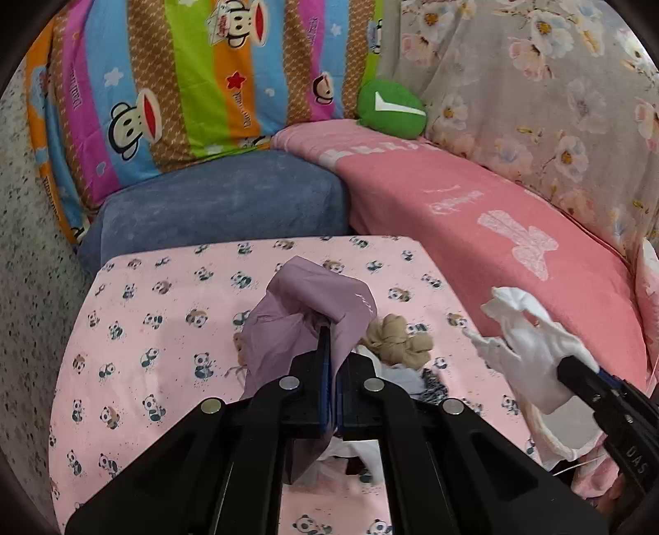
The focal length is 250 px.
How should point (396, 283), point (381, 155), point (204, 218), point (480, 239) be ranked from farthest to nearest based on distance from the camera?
point (381, 155) > point (204, 218) > point (480, 239) > point (396, 283)

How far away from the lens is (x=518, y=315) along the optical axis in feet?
0.447

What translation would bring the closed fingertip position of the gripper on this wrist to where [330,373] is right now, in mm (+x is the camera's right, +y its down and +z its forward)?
(-1, 4, -41)

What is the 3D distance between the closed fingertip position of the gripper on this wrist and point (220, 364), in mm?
206

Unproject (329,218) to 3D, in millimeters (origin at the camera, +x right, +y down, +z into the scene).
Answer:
(-17, -154, 755)

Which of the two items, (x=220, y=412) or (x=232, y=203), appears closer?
(x=220, y=412)

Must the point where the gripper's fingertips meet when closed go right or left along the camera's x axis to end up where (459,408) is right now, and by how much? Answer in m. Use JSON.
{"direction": "right", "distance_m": 0.038}

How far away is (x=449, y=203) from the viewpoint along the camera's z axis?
550 millimetres

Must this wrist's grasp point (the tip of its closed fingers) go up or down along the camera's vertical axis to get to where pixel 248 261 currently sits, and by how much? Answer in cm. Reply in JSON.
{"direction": "up", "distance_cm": 4.8}

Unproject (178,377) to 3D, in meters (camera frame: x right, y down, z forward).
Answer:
(-0.187, 0.129, 0.240)

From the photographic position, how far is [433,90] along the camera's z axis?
36.05 inches

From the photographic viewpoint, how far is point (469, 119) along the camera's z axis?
2.788 feet

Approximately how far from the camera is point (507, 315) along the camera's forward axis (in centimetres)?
14.5

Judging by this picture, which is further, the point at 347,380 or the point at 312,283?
the point at 312,283

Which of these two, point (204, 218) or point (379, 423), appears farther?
point (204, 218)

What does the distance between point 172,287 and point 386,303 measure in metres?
0.334

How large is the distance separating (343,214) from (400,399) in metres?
0.742

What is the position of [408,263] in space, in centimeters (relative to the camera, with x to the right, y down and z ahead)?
(13.0, -1.1, 43.9)

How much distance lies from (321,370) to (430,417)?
0.042 metres

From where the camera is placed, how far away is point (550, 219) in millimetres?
620

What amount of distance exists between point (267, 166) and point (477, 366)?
2.574ft

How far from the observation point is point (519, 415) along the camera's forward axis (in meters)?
0.231

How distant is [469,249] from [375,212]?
277 mm

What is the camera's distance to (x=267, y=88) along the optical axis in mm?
698

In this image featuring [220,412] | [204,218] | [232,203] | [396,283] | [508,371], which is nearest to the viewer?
[220,412]

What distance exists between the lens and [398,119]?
3.286 feet

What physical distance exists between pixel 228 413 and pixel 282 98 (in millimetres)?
990
